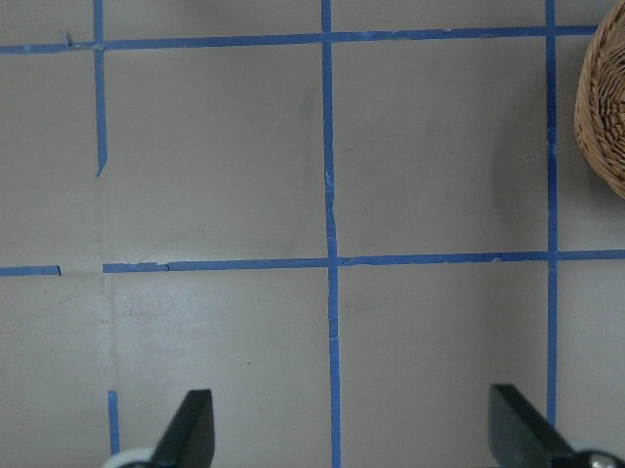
Quick one: depth of the surface at column 405, row 334?
a) 492 millimeters
b) 1053 millimeters
c) 2255 millimeters
d) 4829 millimeters
a
Quick one: depth of the surface at column 388, row 294?
a) 490 millimeters
b) 309 millimeters
c) 195 millimeters
a
Quick one: depth of the surface at column 575, row 310?
a) 975 millimeters
b) 489 millimeters
b
Quick one: depth of the surface at column 408, row 234?
a) 103 millimeters
b) 486 millimeters
c) 223 millimeters
b
Quick one: depth of the surface at column 229, row 195?
a) 948 millimeters
b) 485 millimeters
b
Quick one: depth of the surface at column 605, row 305?
a) 488 millimeters
b) 334 millimeters
c) 713 millimeters
d) 229 millimeters
a
How far into the scene is the surface at column 181, row 265, counting from the camera?
a) 490 millimeters
b) 769 millimeters
c) 1205 millimeters
d) 1889 millimeters
a
